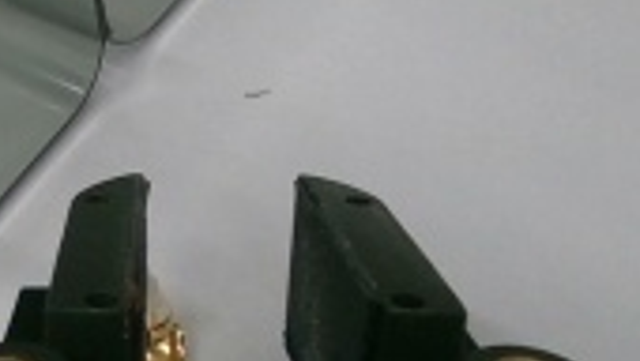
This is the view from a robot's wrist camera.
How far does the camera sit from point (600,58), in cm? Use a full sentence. In camera coordinates, point (600,58) has a depth of 18 cm.
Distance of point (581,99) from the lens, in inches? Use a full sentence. The z-distance from the camera to point (581,99) is 7 in.
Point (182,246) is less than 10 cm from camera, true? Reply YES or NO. NO
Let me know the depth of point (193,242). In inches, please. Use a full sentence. The distance from the camera to point (193,242) is 6 in.
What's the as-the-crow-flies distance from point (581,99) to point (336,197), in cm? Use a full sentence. The estimated distance from point (336,197) to point (581,99) is 9 cm.
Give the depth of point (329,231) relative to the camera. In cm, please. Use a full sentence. Point (329,231) has a depth from the camera of 9 cm.
